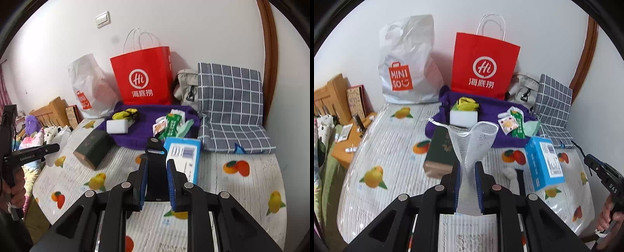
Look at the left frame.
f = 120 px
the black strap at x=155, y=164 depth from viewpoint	5 inches.
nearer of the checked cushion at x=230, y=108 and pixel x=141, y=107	The checked cushion at x=230, y=108.
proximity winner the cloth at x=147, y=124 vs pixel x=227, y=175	Pixel x=227, y=175.
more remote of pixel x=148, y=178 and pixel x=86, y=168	Pixel x=86, y=168.
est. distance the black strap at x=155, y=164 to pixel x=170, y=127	11 inches.
